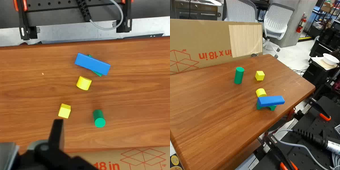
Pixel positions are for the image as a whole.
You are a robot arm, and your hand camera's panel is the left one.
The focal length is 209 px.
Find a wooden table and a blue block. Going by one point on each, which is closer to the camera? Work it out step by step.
Wooden table: at (137, 93), depth: about 60.2 cm
Blue block: at (92, 64), depth: about 52.1 cm
Depths: 52.1 < 60.2
Closer: blue block
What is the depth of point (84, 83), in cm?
56.4
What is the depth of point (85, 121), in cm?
63.3
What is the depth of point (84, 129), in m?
0.64
